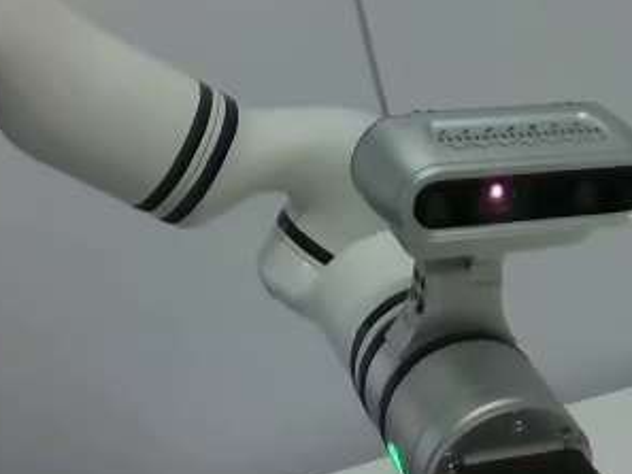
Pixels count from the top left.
### Please tell me the depth of pixel <107, 213> as seen from the camera. Roughly is fine. Don't use digits.
eighty-five centimetres

### Could you estimate how far pixel <218, 113> is from the camera? Roughly is fine. Don't use digits.
fifty-five centimetres

### How far does pixel <384, 464> sit from pixel <354, 262>? Roughly is fine. Don't use digits.
thirty-one centimetres

### What's the camera's distance to pixel <520, 421>? Roughly is fine. Don't use digits.
forty-three centimetres

